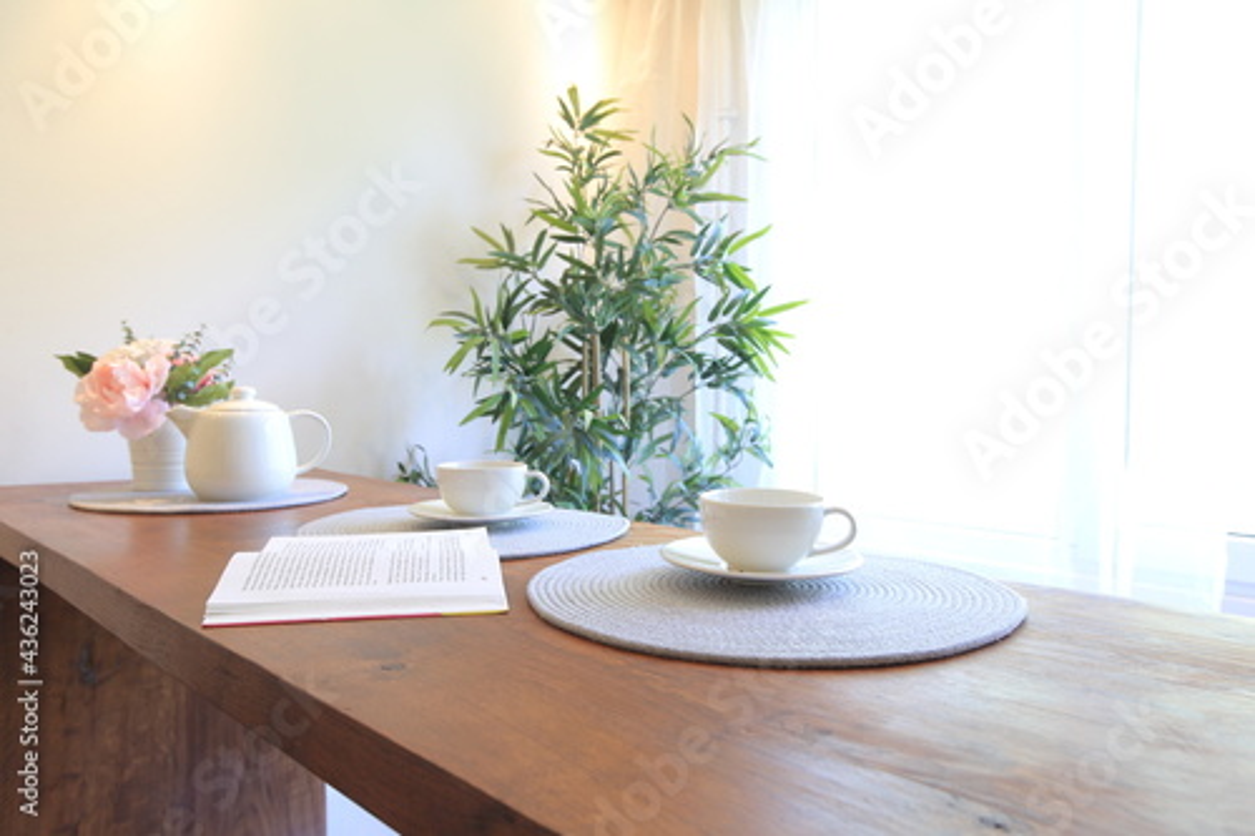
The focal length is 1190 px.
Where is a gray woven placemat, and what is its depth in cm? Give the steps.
Pixel: (774, 613)
Edge pixels: (528, 598), (1020, 618)
Apparent span = √((1020 − 528)² + (618 − 598)²) = 492 px
Real span ≈ 36.6 cm
Depth = focal length × real span ÷ apparent span = 1190 × 36.6 ÷ 492 = 88.5 cm
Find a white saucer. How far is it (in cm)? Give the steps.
Pixel: (719, 568)
Edge pixels: (663, 556), (859, 566)
Apparent span = √((859 − 663)² + (566 − 556)²) = 196 px
Real span ≈ 16.7 cm
Depth = focal length × real span ÷ apparent span = 1190 × 16.7 ÷ 196 = 101.4 cm
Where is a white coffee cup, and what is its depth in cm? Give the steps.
Pixel: (769, 528)
Edge pixels: (704, 523), (857, 530)
Apparent span = √((857 − 704)² + (530 − 523)²) = 153 px
Real span ≈ 12.0 cm
Depth = focal length × real span ÷ apparent span = 1190 × 12.0 ÷ 153 = 93.3 cm
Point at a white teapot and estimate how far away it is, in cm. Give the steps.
Pixel: (244, 448)
Edge pixels: (189, 448), (330, 450)
Apparent span = √((330 − 189)² + (450 − 448)²) = 141 px
Real span ≈ 17.6 cm
Depth = focal length × real span ÷ apparent span = 1190 × 17.6 ÷ 141 = 148.5 cm
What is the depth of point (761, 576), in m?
0.932
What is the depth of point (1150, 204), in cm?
194.4
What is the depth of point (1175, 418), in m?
1.895
